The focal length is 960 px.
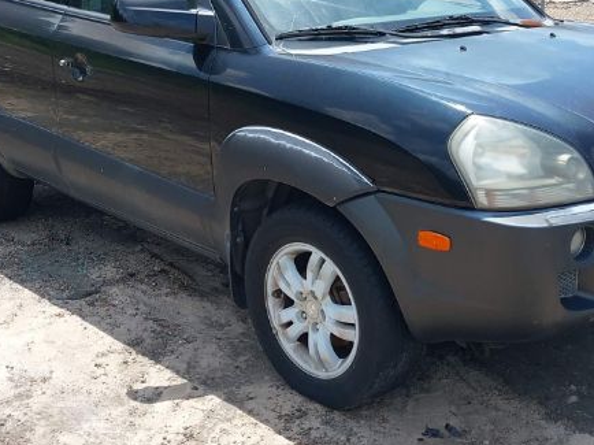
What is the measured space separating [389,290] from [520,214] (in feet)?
1.73

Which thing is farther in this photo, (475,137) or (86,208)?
(86,208)

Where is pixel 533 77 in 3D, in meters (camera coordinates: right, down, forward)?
(0.79, -0.49, 3.13)

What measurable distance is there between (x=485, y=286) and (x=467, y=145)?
1.38 ft

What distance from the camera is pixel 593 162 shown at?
283 centimetres

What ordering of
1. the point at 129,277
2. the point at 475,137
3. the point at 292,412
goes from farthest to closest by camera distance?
the point at 129,277
the point at 292,412
the point at 475,137

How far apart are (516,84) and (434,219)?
59 centimetres

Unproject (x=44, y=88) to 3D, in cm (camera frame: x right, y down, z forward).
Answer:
(-116, -62, 456)

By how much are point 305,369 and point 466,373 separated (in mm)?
637

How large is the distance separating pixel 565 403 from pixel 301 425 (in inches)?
37.2

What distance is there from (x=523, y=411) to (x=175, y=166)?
5.35ft

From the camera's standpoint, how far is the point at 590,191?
9.26 feet

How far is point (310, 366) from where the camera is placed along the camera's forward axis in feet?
11.3

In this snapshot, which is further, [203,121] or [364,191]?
[203,121]

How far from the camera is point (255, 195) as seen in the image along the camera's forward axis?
351 centimetres

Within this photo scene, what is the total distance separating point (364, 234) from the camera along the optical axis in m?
3.00

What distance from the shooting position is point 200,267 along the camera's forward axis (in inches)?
191

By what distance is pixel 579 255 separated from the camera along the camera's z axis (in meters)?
2.81

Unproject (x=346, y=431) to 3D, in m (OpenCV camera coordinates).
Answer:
(0.17, 0.71, 3.27)

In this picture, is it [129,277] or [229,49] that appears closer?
[229,49]

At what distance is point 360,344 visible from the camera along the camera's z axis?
10.3 ft

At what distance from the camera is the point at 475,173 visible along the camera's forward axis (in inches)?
109

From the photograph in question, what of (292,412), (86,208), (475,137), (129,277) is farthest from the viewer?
(86,208)
